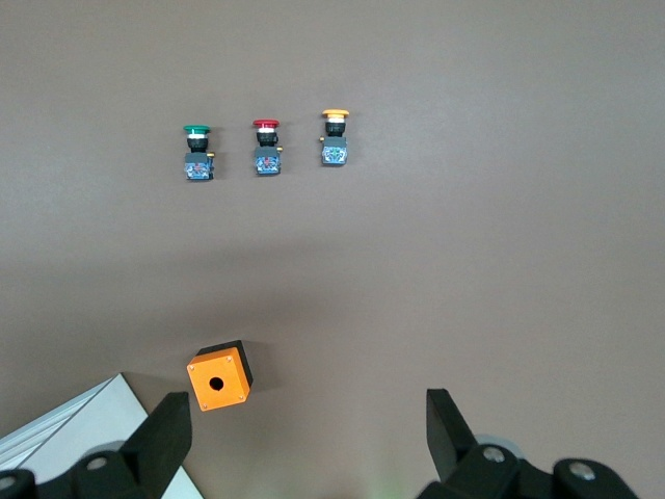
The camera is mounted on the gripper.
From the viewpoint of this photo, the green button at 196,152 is 23 inches away.
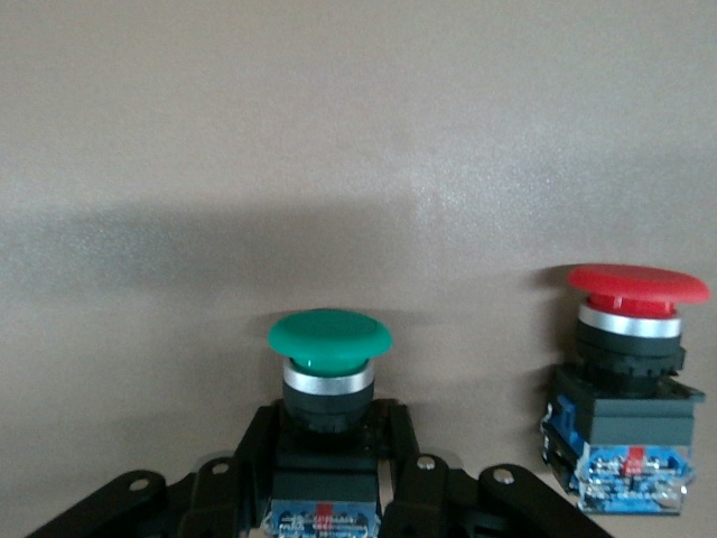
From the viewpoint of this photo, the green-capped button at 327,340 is 5 inches away.
